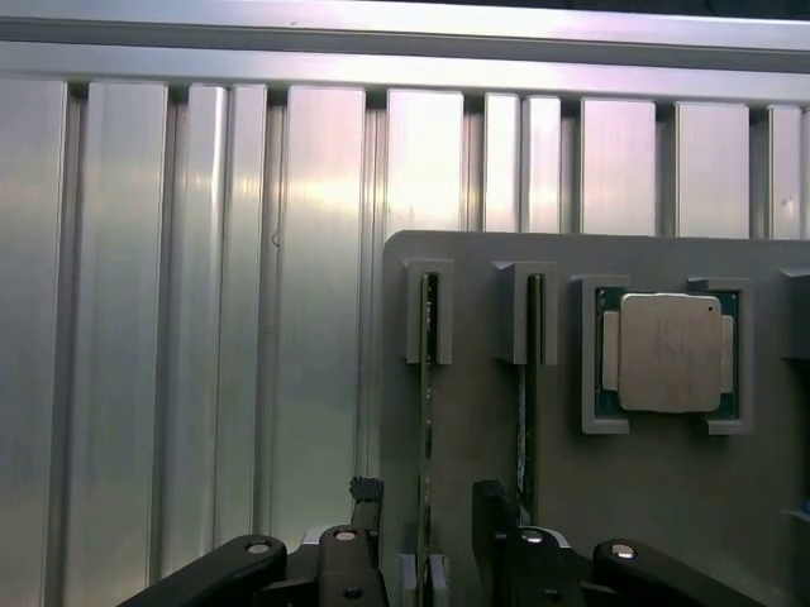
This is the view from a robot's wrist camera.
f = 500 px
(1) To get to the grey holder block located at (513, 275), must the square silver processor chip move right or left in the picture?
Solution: left
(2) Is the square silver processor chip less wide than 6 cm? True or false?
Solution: true
